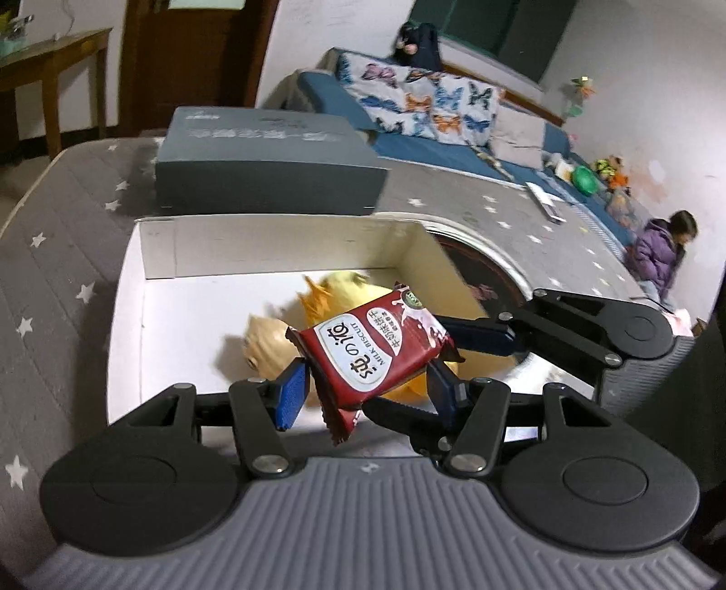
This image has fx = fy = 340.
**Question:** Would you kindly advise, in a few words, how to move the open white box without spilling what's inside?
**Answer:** Keep it upright and level.

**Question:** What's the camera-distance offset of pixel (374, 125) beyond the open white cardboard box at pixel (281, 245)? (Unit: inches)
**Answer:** 36.4

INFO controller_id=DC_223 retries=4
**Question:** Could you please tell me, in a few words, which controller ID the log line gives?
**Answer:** The controller ID is DC_223.

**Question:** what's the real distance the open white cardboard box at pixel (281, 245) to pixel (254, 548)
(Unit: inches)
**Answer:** 10.6

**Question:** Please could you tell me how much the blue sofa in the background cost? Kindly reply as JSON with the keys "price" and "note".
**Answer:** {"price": null, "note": "I can't tell the price from the photo."}

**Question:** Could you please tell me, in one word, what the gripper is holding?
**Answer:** Packet

